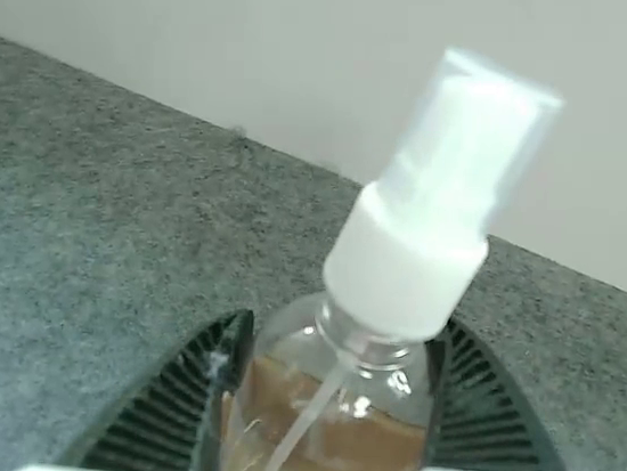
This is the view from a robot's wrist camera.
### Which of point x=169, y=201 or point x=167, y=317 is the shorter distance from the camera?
Point x=167, y=317

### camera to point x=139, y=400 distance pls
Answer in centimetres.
8.9 centimetres

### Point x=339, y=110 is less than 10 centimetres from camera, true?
No

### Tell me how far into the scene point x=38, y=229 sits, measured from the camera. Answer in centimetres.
23.8 centimetres

